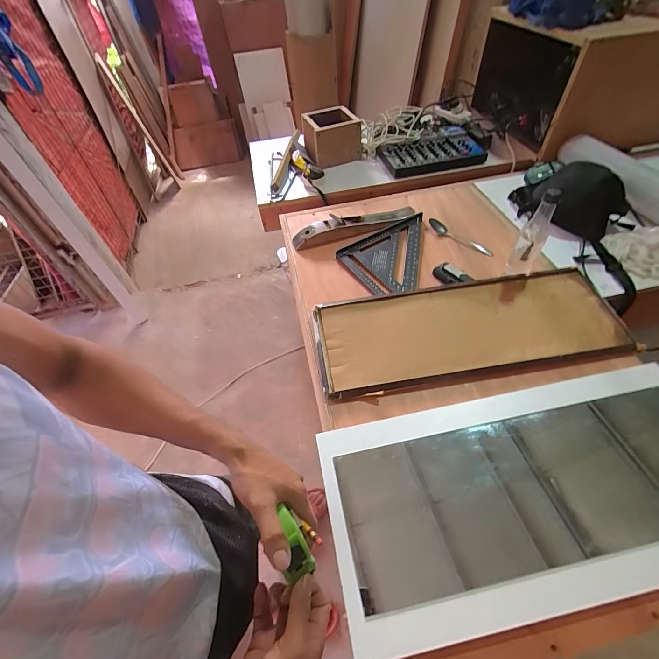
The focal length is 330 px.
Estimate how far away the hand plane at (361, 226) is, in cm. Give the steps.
Edge pixels: (291, 241), (412, 208)
Real span ≈ 35.9 cm
Span in the image = √((412 - 291)² + (241 - 208)²) = 125 px
Depth = focal length · real span / span in the image = 330 · 35.9 / 125 = 94.8 cm
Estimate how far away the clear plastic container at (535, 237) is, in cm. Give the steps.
Edge pixels: (555, 188), (514, 275)
Real span ≈ 20.8 cm
Span in the image = √((555 - 514)² + (275 - 188)²) = 96 px
Depth = focal length · real span / span in the image = 330 · 20.8 / 96 = 71.5 cm
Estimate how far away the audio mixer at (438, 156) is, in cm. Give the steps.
Edge pixels: (382, 161), (479, 143)
Real span ≈ 35.7 cm
Span in the image = √((479 - 382)² + (161 - 143)²) = 99 px
Depth = focal length · real span / span in the image = 330 · 35.7 / 99 = 119.0 cm
